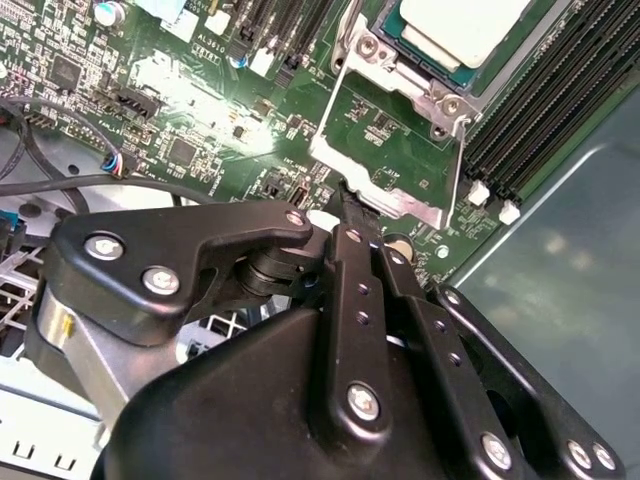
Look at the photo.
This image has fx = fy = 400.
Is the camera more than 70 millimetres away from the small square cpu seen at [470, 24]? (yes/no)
yes
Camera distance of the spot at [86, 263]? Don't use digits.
sixty-five millimetres
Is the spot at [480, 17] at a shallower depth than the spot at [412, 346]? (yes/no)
no
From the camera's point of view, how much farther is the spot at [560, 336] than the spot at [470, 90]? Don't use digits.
fifty-two millimetres
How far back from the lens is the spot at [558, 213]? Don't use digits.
one hundred eighty-seven millimetres
